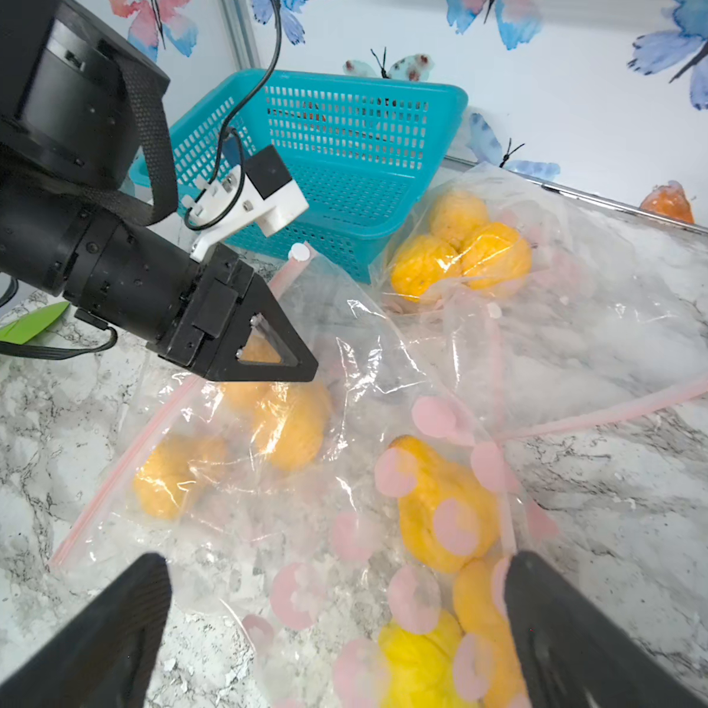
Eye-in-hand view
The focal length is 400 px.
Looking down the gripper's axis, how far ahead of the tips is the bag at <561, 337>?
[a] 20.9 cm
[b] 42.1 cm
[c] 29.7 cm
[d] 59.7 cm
[c] 29.7 cm
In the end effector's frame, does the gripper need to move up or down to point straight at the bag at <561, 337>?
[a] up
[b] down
[b] down
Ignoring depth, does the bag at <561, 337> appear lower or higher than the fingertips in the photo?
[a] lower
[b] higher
[b] higher
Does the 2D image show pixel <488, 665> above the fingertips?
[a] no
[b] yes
[a] no
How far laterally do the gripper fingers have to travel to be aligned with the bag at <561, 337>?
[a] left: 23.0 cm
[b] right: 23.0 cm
[b] right: 23.0 cm
